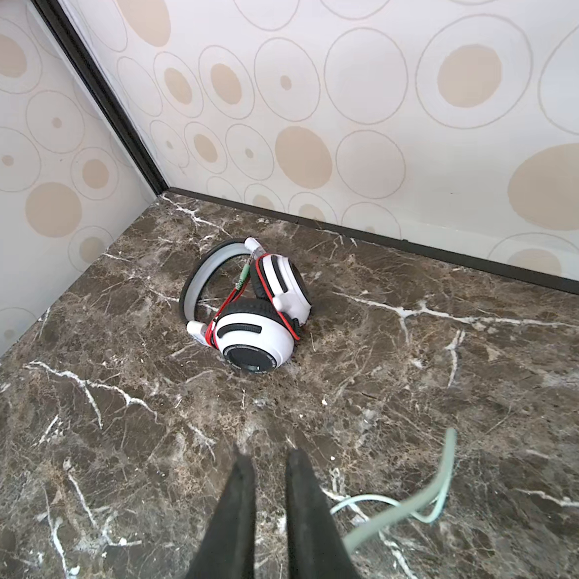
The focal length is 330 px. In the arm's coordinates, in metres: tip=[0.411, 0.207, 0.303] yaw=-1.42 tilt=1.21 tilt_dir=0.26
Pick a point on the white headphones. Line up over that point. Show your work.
White headphones: pixel (249, 315)
Going straight down, the gripper lands at: (358, 555)
Offset right in the image ≈ -0.077 m
Offset up in the image ≈ 0.196 m
Image right, in the arm's axes = (cos(yaw), sin(yaw)) = (cos(-1.42), sin(-1.42)) = (0.150, -0.989)
Image up, in the arm's axes = (-sin(yaw), cos(yaw)) = (0.989, 0.150)
Move = offset right × image right + offset up × image up = -0.077 × (0.150, -0.989) + 0.196 × (0.989, 0.150) = (0.182, 0.106) m
Goal = tip + move = (0.411, 0.207) + (0.182, 0.106) = (0.593, 0.313) m
Distance to move = √(0.182² + 0.106²) = 0.211 m
Already lined up (within 0.02 m)? 0.211 ≥ 0.02, so no
